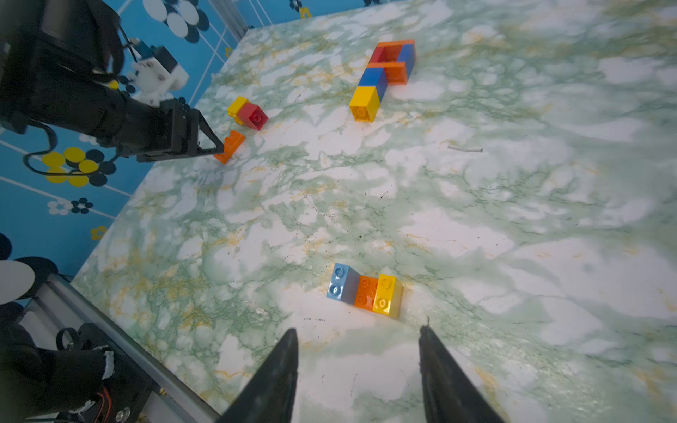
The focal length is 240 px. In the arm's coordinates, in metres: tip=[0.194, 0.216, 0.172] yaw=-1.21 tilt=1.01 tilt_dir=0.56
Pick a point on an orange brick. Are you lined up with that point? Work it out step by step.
Orange brick: at (367, 285)
Going straight down, the gripper lands at: (407, 348)
Gap right in the image ≈ -0.033 m
Gap up in the image ≈ 0.053 m
Image right, in the arm's axes = (cos(yaw), sin(yaw)) = (cos(-1.21), sin(-1.21)) = (0.353, -0.936)
Image up, in the arm's axes = (-sin(yaw), cos(yaw)) = (0.936, 0.353)
Move = gap right × image right + gap up × image up = -0.033 × (0.353, -0.936) + 0.053 × (0.936, 0.353) = (0.038, 0.050) m
New position = tip + move = (0.194, 0.216) + (0.038, 0.050) = (0.232, 0.266) m
Distance to move = √(0.038² + 0.050²) = 0.063 m
Lined up (within 0.02 m)? 0.063 ≥ 0.02, so no
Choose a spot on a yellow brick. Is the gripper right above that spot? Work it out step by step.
Yellow brick: at (365, 102)
Going straight down, the gripper lands at: (407, 348)
Gap right in the image ≈ -0.026 m
Gap up in the image ≈ 0.300 m
Image right, in the arm's axes = (cos(yaw), sin(yaw)) = (cos(-1.21), sin(-1.21)) = (0.353, -0.936)
Image up, in the arm's axes = (-sin(yaw), cos(yaw)) = (0.936, 0.353)
Move = gap right × image right + gap up × image up = -0.026 × (0.353, -0.936) + 0.300 × (0.936, 0.353) = (0.272, 0.130) m
New position = tip + move = (0.194, 0.216) + (0.272, 0.130) = (0.466, 0.346) m
Distance to move = √(0.272² + 0.130²) = 0.301 m
Lined up (within 0.02 m)? 0.301 ≥ 0.02, so no
